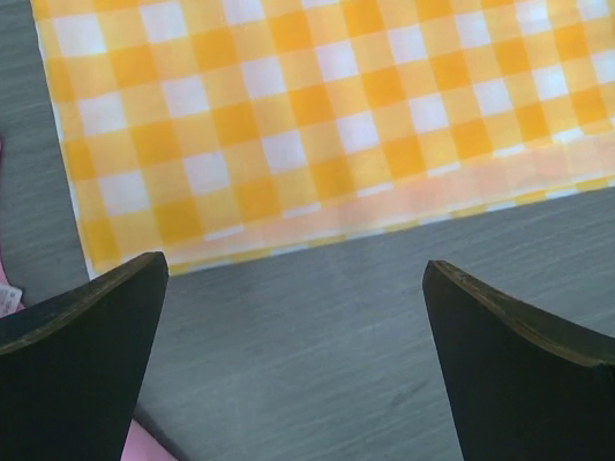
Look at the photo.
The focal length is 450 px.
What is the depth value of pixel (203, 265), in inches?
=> I'd estimate 11.4 in.
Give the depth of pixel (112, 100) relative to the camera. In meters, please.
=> Roughly 0.275 m.
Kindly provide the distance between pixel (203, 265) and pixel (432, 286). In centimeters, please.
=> Around 18.0 cm.
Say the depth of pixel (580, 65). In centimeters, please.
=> Pixel (580, 65) sits about 33.8 cm away.
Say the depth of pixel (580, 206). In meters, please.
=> Its depth is about 0.344 m.
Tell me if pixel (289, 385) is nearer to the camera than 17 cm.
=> No.
